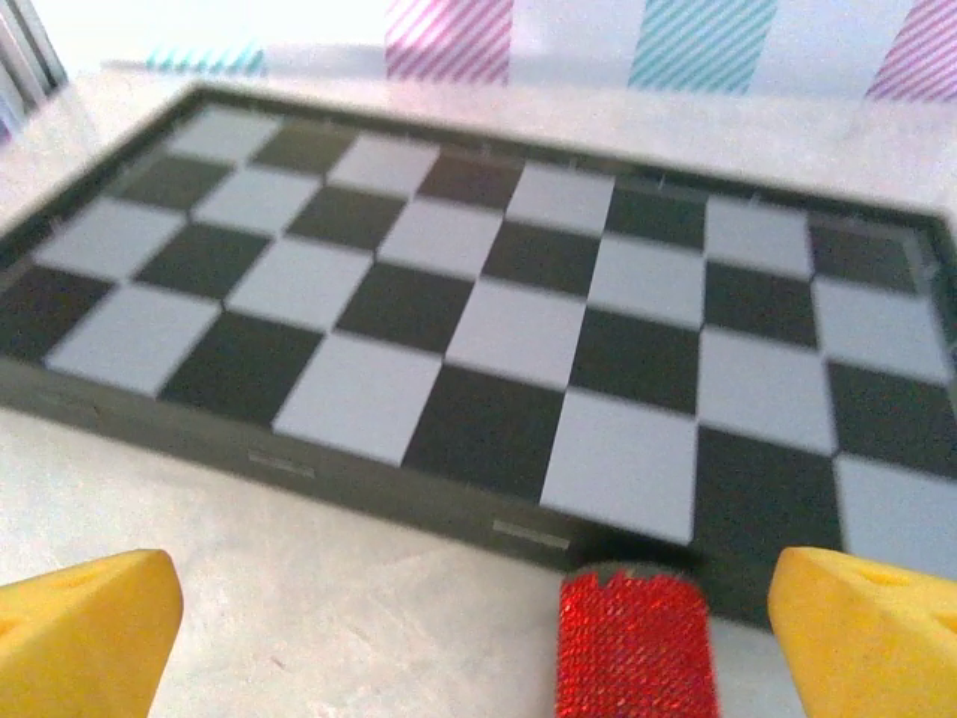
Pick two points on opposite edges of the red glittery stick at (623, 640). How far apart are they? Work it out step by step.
Real size ≈ 3.7 cm
Opposite edges: (558, 640), (709, 640)
Size in the image = 709 - 558 = 151 px
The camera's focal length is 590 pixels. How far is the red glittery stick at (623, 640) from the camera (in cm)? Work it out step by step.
Distance = focal length × real size / size in the image = 590 × 3.7 / 151 = 14.5 cm
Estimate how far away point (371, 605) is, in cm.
17.8
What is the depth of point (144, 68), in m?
0.424
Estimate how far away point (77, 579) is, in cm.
7.7
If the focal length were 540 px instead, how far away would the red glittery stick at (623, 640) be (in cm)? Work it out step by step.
Distance = focal length × real size / size in the image = 540 × 3.7 / 151 = 13.2 cm
